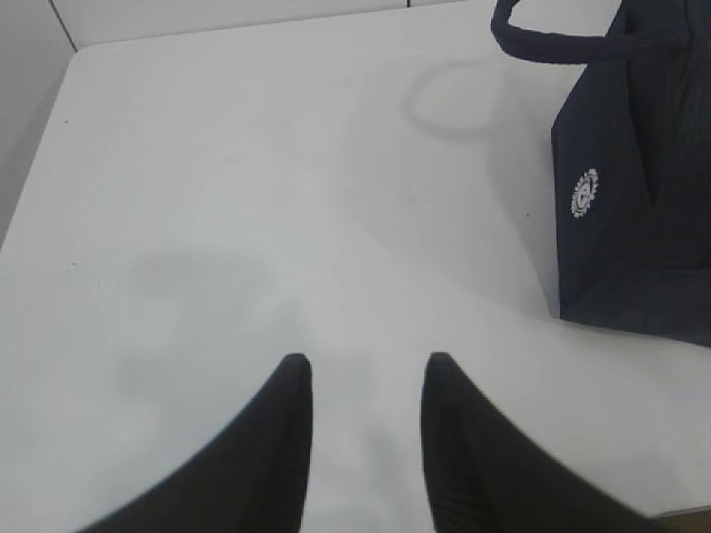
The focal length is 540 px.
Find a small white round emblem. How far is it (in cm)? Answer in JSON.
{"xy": [586, 189], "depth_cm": 36.8}
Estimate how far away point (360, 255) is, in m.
0.441
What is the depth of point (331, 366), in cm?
38.4
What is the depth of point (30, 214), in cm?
48.8
